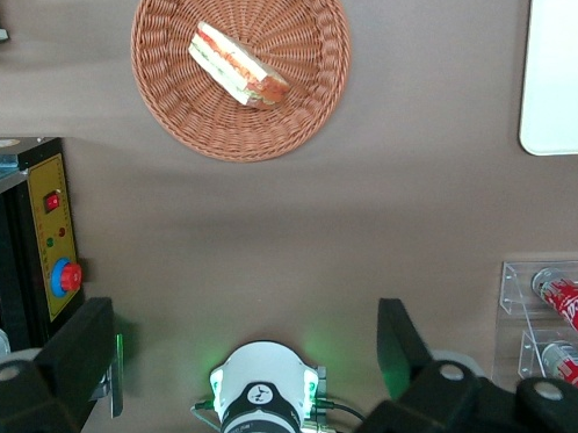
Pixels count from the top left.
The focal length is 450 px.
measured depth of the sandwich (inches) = 21
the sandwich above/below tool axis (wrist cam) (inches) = up 3
